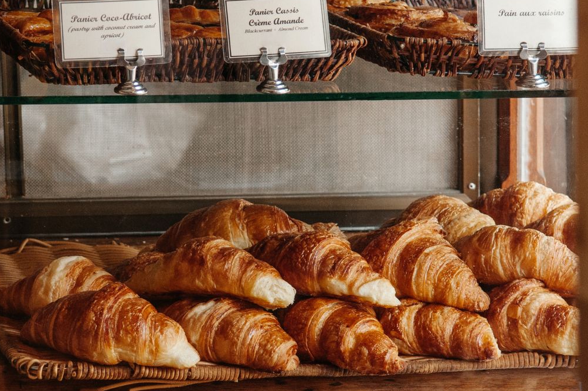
> Along the viewing direction, how far away is the pile of croissants near 319,290? Tell me briefly.
Measured from the camera, the pile of croissants near 319,290 is 112 cm away.
> How much distance separates the camera from the wicker basket near 63,366? Tell me briefly.
Looking through the camera, the wicker basket near 63,366 is about 108 cm away.
> Any idea how far the golden baked pastry near 110,330 is from the pile of croissants near 319,290? Tell me briefly.
Straight-line distance, the golden baked pastry near 110,330 to the pile of croissants near 319,290: 18 cm.
> How far into the scene is the golden baked pastry near 110,330, counting from the camera? Tell me briefly.
The range from the camera to the golden baked pastry near 110,330 is 107 cm.
> The pile of croissants near 319,290, length end to end? Tell me briefly.
The span of the pile of croissants near 319,290 along its longest direction is 49 cm.
> Work out how long the golden baked pastry near 110,330 is. Tell me briefly.
The longest side of the golden baked pastry near 110,330 is approximately 13 cm.
